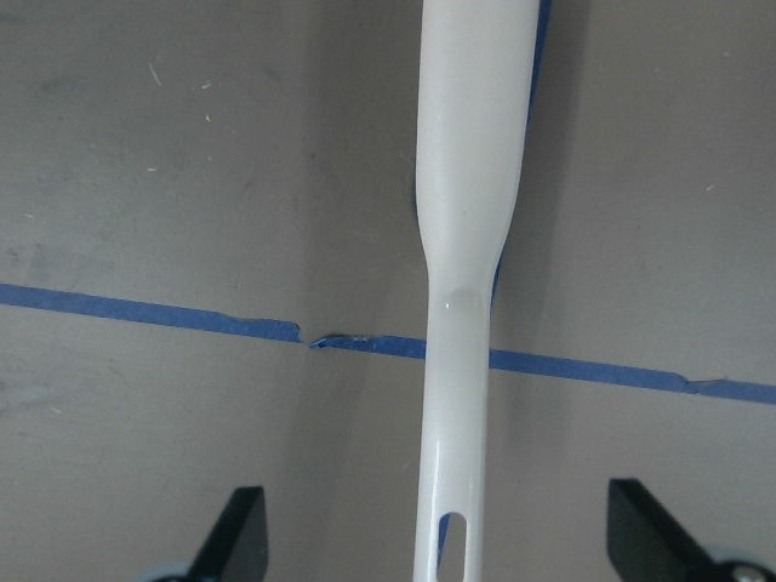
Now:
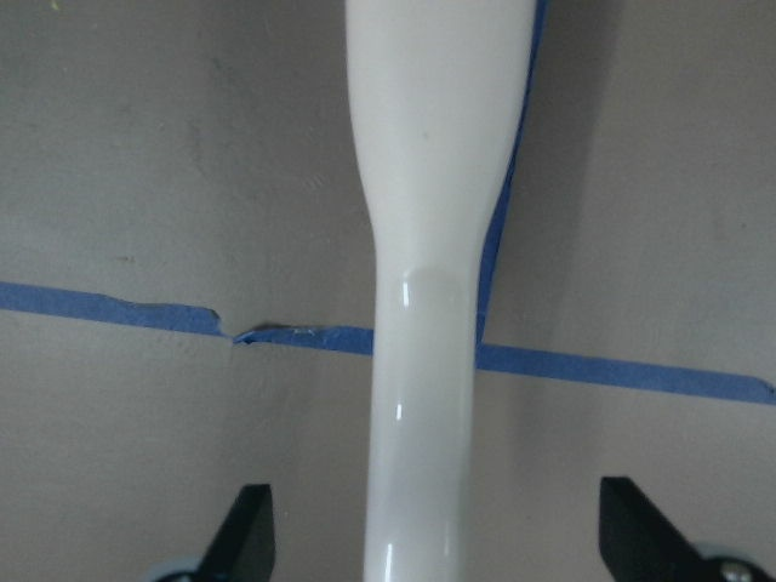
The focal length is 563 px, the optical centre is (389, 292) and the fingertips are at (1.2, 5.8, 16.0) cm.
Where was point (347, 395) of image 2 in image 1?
[388, 387]
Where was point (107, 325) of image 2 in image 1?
[218, 334]
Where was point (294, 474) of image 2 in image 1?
[345, 450]
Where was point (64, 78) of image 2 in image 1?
[209, 164]
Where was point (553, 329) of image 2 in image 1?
[534, 337]
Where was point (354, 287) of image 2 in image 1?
[397, 308]
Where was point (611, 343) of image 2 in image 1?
[575, 348]
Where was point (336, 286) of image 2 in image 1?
[384, 307]
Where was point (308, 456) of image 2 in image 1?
[357, 435]
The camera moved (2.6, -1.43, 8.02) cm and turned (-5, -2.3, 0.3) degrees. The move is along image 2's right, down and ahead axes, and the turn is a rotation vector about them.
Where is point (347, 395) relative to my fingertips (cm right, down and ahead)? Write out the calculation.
Match in image 1: (388, 387)
Lens distortion: small
Without the rotation = (388, 387) rotated by (5, 2.3, -0.3) degrees = (411, 337)
Shift in x = 411 - 347 = 64 px
Pixels from centre = 411 - 389 = 22 px
Depth = (focal length × move right - pixels from centre × move ahead) / shift = (563 × 2.6 - 22 × 8.02) / 64 = (1463.8 - 176.44) / 64 = 1287.36 / 64 = 20.1 cm
Right of the camera = (x - centre x) × depth / focal length = (347 - 389) × 20.1 / 563 = -1.5 cm
Down from the camera = (y - centre y) × depth / focal length = (395 - 292) × 20.1 / 563 = 3.7 cm
Offset = (right, down, depth) - fingertips = (-1.5, 3.7, 20.1) - (1.2, 5.8, 16.0) = (-2.7, -2.1, 4.1) cm
If I closed now, would that point be between the fingertips? no
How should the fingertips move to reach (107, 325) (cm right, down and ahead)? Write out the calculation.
Match in image 1: (218, 334)
Lens distortion: small
Without the rotation = (218, 334) rotated by (5, 2.3, -0.3) degrees = (243, 285)
Shift in x = 243 - 107 = 136 px
Pixels from centre = 243 - 389 = -146 px
Depth = (focal length × move right - pixels from centre × move ahead) / shift = (563 × 2.6 - (-146) × 8.02) / 136 = (1463.8 - (-1170.92)) / 136 = 2634.72 / 136 = 19.4 cm
Right of the camera = (x - centre x) × depth / focal length = (107 - 389) × 19.4 / 563 = -9.7 cm
Down from the camera = (y - centre y) × depth / focal length = (325 - 292) × 19.4 / 563 = 1.1 cm
Offset = (right, down, depth) - fingertips = (-9.7, 1.1, 19.4) - (1.2, 5.8, 16.0) = (-10.9, -4.7, 3.4) cm
If I closed now, would that point be between the fingertips? no
